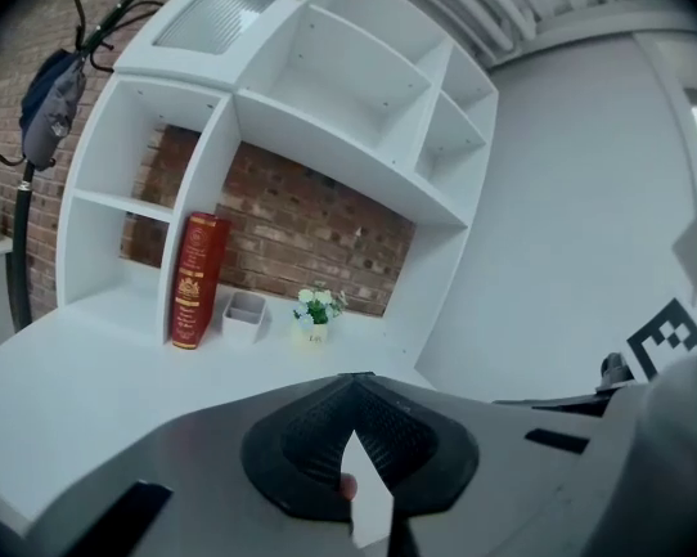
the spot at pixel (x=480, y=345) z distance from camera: 0.686 m
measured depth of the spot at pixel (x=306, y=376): 0.399 m
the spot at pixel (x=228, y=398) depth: 0.260 m
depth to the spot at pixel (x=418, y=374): 0.561 m
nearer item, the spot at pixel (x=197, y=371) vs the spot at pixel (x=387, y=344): The spot at pixel (x=197, y=371)
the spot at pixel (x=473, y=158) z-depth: 0.552 m
